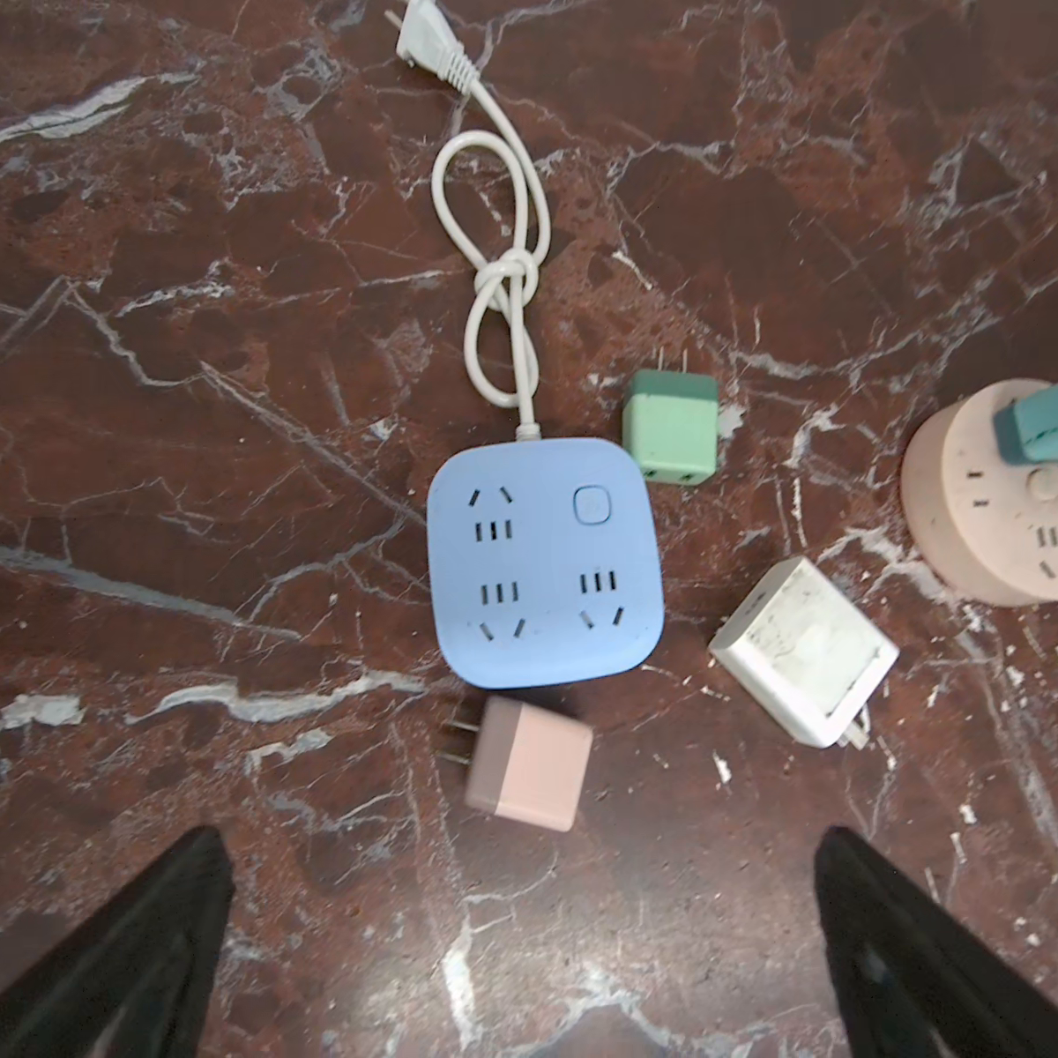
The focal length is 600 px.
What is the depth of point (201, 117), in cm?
31.4
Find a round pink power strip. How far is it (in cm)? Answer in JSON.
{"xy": [1023, 532], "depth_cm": 27.5}
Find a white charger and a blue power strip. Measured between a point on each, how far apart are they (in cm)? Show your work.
White charger: pixel (801, 651), depth ≈ 25.4 cm
Blue power strip: pixel (547, 560), depth ≈ 25.3 cm
Difference in the image plane ≈ 11.5 cm
Depth difference = 25.4 - 25.3 = 0.1 cm
Total distance = √(difference in the image plane² + depth difference²) = √(11.5² + 0.1²) = 11.5 cm
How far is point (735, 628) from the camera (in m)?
0.266
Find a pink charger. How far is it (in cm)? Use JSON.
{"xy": [532, 764], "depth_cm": 24.1}
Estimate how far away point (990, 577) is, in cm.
27.3
